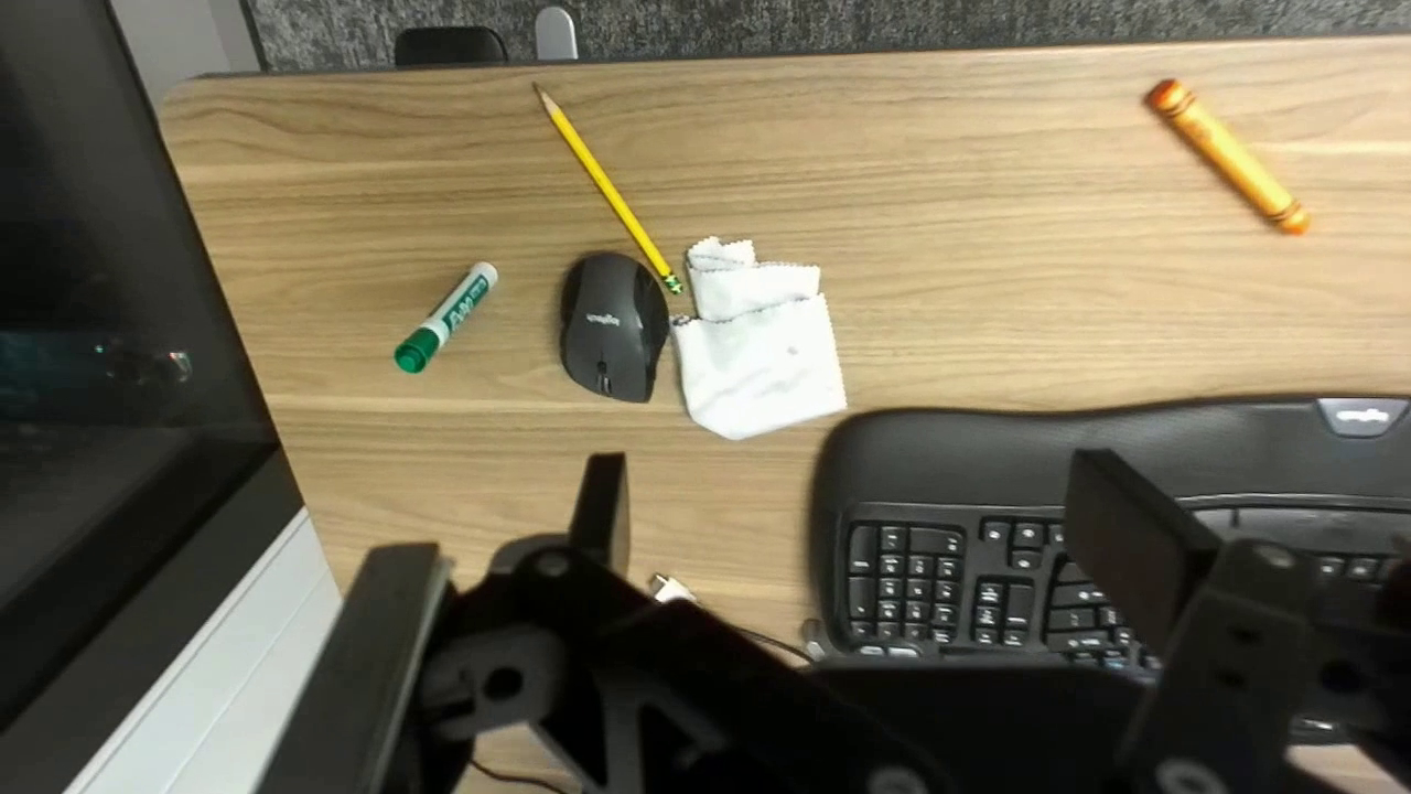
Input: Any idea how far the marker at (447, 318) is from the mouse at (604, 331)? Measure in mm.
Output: In the real scene, the marker at (447, 318) and the mouse at (604, 331) are separated by 91 millimeters, point to point.
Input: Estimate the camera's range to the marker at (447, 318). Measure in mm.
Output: The marker at (447, 318) sits 457 millimeters from the camera.
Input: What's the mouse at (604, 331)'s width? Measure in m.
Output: The width of the mouse at (604, 331) is 0.067 meters.
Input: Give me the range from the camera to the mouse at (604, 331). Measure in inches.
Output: The camera is separated from the mouse at (604, 331) by 19.3 inches.
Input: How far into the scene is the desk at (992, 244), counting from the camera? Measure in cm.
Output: The desk at (992, 244) lies at roughly 46.9 centimeters from the camera.
